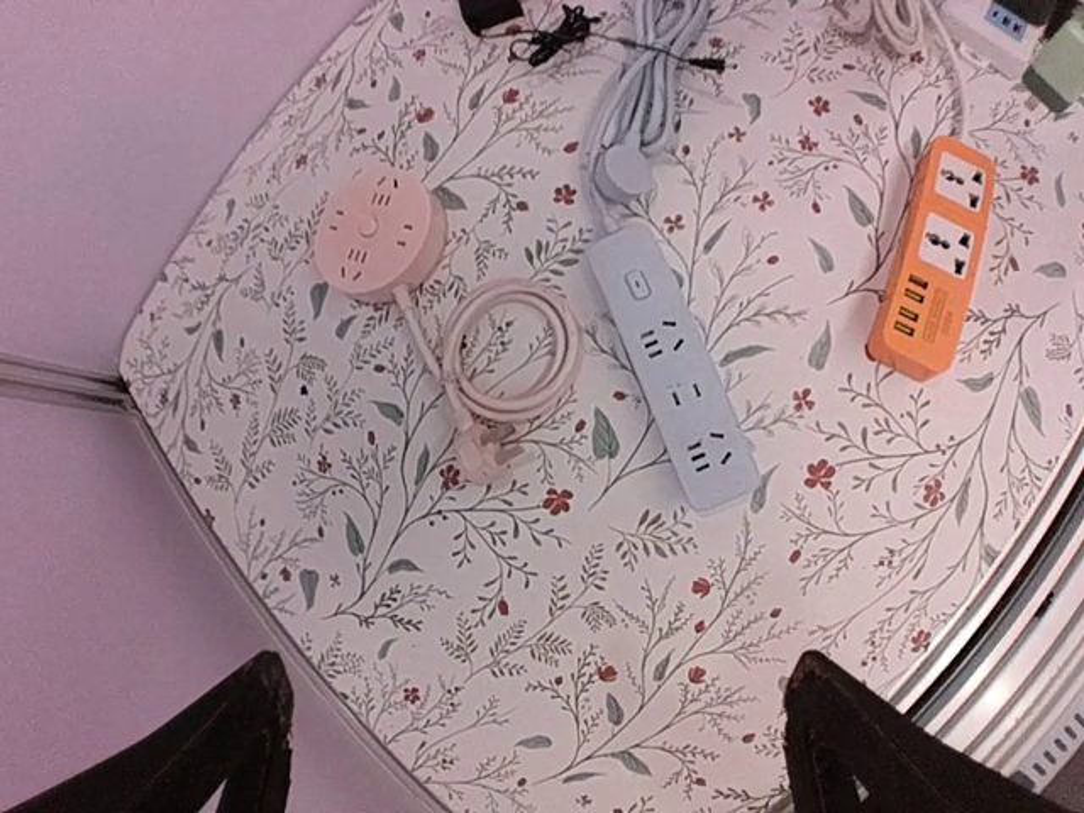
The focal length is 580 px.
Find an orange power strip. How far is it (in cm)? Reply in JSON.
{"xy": [939, 258], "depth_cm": 28.0}
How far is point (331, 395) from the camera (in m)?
0.419
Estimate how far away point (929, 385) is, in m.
0.302
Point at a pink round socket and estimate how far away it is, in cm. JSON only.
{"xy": [381, 227], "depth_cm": 39.0}
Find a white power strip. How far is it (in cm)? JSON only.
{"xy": [708, 449], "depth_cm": 31.1}
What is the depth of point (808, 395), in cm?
32.4
